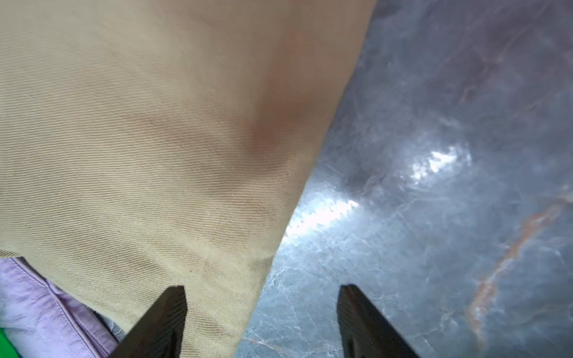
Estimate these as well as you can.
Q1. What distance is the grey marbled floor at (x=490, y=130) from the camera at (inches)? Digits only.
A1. 4.6

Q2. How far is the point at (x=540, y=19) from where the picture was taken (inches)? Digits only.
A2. 3.9

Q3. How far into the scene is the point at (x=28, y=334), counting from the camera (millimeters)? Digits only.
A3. 218

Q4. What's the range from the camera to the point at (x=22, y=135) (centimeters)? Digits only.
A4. 12.3

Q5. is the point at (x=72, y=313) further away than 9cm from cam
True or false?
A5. True

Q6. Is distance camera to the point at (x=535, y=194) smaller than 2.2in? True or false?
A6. False

